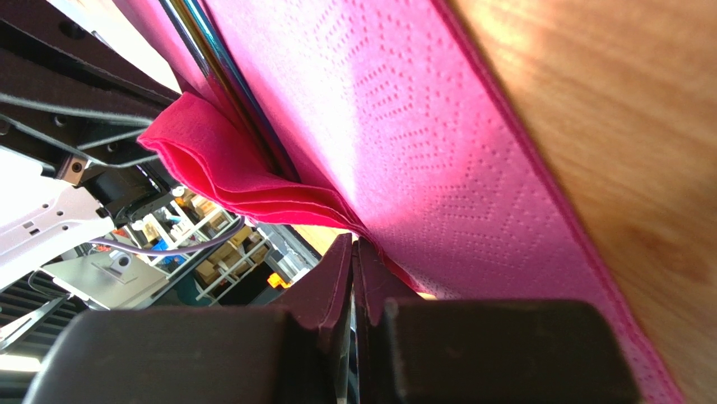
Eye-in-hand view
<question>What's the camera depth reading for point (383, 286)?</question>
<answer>That's 9.0 centimeters.</answer>
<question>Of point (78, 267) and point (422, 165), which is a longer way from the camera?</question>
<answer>Point (78, 267) is the more distant one.</answer>
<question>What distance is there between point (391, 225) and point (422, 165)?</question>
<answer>~4.3 centimeters</answer>
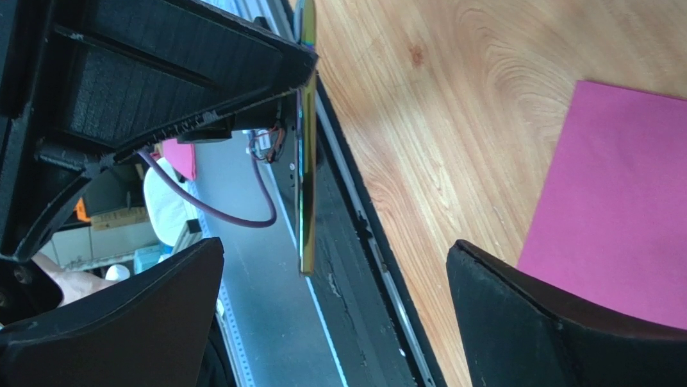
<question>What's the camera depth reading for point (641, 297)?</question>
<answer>That's 21.3 centimeters.</answer>
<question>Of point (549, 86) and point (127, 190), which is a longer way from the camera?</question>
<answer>Point (127, 190) is the more distant one.</answer>
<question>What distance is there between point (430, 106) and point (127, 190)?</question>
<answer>~393.4 centimeters</answer>
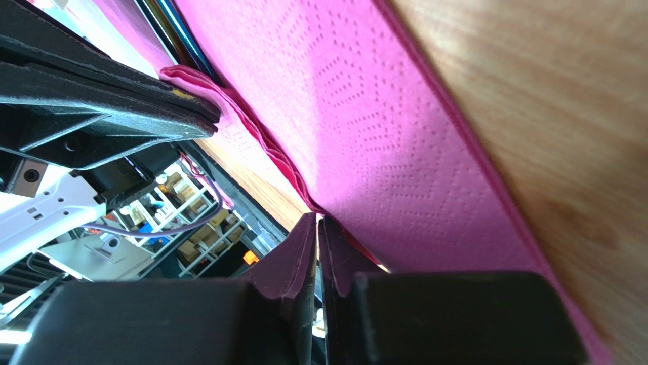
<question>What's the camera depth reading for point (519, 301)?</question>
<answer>That's 3.2 centimeters.</answer>
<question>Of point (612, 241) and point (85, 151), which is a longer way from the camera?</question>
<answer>Point (85, 151) is the more distant one.</answer>
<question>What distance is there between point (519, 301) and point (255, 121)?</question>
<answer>~11.0 centimeters</answer>
